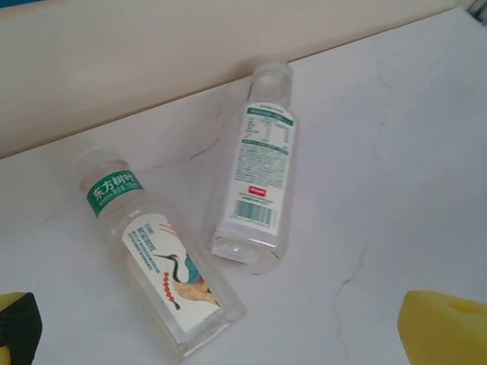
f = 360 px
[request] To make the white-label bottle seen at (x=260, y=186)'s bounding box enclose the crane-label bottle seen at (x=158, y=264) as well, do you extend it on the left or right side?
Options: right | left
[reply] left
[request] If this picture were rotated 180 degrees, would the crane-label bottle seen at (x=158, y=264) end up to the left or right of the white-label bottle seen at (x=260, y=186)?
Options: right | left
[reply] right
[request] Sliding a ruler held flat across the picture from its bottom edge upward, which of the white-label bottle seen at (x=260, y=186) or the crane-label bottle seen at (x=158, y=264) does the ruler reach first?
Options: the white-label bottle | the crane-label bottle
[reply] the crane-label bottle
